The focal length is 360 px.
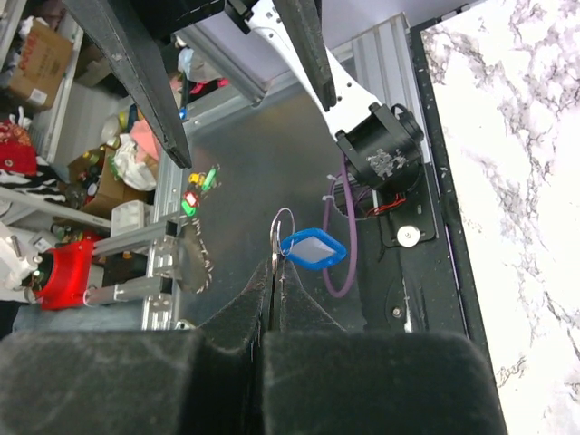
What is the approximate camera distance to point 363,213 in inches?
20.43

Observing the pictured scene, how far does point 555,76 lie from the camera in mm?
436

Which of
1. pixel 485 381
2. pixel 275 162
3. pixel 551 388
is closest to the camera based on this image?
pixel 485 381

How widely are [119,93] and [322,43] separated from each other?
2899mm

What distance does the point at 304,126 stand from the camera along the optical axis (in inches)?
25.02

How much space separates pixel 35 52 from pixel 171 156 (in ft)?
7.264

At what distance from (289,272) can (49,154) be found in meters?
1.979

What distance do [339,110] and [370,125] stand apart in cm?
3.9

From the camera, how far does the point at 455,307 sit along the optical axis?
0.422 m

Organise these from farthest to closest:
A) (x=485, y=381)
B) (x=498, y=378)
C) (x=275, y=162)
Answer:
(x=275, y=162), (x=498, y=378), (x=485, y=381)

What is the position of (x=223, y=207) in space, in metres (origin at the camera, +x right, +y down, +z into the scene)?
(-0.132, -0.022, 0.682)

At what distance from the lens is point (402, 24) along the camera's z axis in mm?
585

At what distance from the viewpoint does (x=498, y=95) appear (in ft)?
1.530

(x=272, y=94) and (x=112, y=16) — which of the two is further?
(x=272, y=94)

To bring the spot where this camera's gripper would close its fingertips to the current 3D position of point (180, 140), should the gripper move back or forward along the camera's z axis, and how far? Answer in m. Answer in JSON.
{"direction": "back", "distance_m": 0.021}

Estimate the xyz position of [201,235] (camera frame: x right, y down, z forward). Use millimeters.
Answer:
(-176, 30, 688)

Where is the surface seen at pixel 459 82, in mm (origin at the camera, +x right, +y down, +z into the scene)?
(238, -196, 502)

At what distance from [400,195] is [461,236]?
94mm

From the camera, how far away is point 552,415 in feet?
1.140

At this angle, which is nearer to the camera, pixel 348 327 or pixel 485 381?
pixel 485 381

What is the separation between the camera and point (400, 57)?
57.0 centimetres

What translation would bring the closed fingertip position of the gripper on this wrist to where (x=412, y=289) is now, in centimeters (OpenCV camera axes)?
(15.9, 7.0, 30.3)

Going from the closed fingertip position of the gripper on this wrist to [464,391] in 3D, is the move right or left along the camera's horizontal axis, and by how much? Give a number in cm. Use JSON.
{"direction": "right", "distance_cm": 2.1}

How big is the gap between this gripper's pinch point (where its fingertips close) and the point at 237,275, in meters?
0.478

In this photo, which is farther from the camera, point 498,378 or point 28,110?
point 28,110

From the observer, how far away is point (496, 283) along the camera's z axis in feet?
1.331

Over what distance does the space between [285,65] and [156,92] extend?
61.7 centimetres
